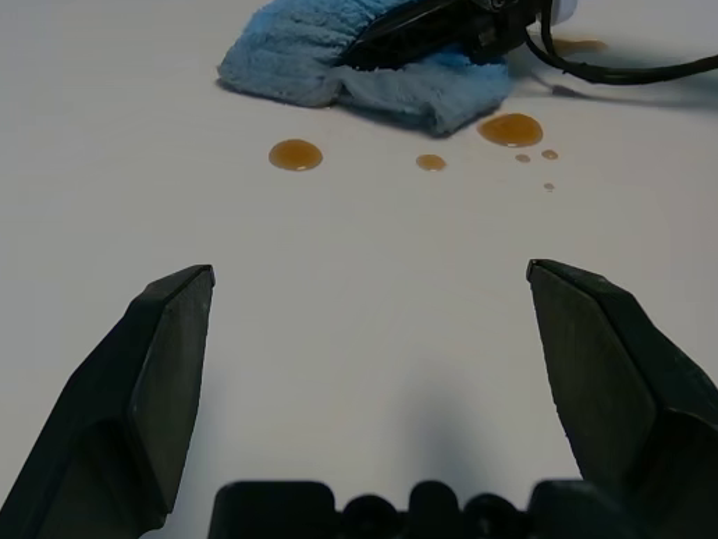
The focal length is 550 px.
The distance from the camera to the spot at (376, 11) exceeds that to the spot at (180, 412) by 21.3 cm.
The distance from the camera to the spot at (614, 192) exceeds that to the spot at (3, 311) by 8.2 cm.
The distance from the camera to the spot at (612, 21) exceeds that to the spot at (10, 417) by 26.7 cm.
The estimated depth of the spot at (96, 124) from the camera is 28.3 cm.
